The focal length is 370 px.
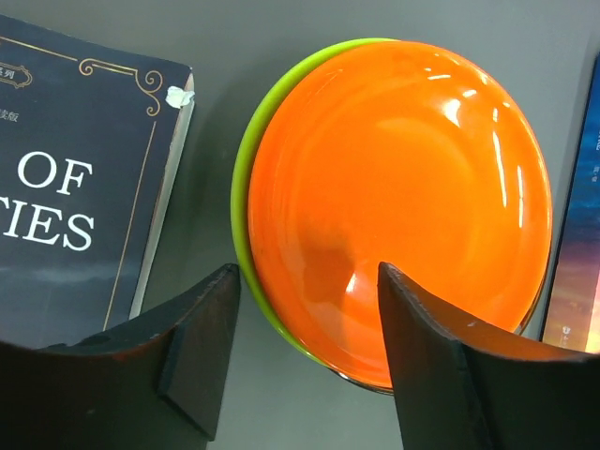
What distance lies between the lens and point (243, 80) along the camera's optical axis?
0.582 feet

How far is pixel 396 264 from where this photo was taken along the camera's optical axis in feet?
0.54

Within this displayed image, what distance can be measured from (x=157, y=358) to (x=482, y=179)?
16.1 centimetres

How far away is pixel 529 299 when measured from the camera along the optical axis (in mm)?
174

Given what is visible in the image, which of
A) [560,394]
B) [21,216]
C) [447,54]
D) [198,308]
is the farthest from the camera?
[447,54]

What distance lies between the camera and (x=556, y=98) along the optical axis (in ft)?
0.75

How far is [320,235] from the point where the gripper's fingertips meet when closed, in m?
0.02

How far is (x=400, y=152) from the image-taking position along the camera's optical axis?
0.544 feet

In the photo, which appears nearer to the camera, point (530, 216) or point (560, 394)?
point (560, 394)

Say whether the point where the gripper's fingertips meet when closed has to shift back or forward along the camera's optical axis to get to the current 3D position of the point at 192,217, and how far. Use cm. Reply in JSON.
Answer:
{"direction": "forward", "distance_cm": 2.0}

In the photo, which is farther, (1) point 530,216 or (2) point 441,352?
(1) point 530,216

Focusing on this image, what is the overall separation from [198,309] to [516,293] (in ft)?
0.49

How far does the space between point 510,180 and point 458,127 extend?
0.04 m

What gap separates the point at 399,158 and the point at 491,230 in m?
0.06

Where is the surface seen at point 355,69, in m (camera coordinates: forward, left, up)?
(0.150, -0.021, 0.064)

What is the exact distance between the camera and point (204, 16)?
0.17 m

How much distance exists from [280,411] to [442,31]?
224 millimetres

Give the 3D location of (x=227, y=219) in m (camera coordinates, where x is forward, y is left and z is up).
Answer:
(0.174, 0.037, 0.003)

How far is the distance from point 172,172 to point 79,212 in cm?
3.9

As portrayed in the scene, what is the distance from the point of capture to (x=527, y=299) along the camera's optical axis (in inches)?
6.86

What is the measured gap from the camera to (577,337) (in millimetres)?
202

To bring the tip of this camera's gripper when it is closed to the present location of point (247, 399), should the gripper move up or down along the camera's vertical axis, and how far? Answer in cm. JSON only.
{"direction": "down", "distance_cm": 6.4}

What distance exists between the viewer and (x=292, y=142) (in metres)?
0.15

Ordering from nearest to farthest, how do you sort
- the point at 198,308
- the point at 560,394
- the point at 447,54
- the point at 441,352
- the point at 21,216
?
the point at 560,394
the point at 441,352
the point at 198,308
the point at 21,216
the point at 447,54

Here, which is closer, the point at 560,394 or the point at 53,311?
the point at 560,394

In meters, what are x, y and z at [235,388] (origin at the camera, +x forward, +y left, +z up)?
(0.172, 0.033, -0.077)

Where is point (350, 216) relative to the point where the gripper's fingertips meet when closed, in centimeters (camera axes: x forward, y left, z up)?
(1.1, -1.9, 2.3)
